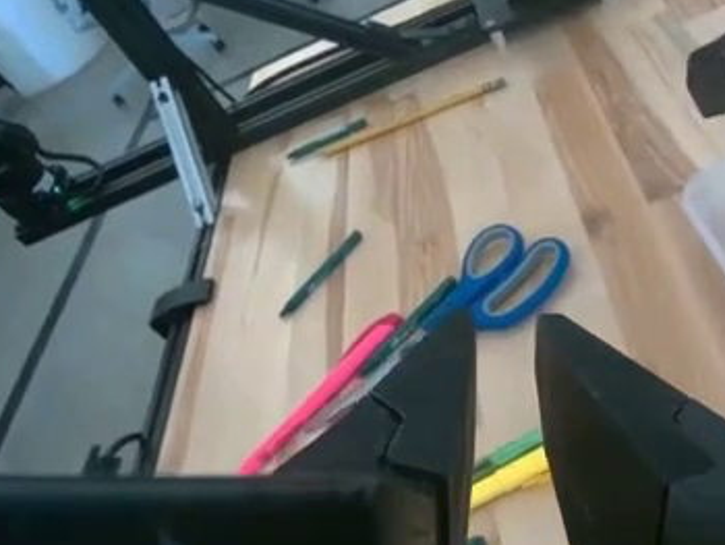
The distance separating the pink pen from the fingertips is 338mm.
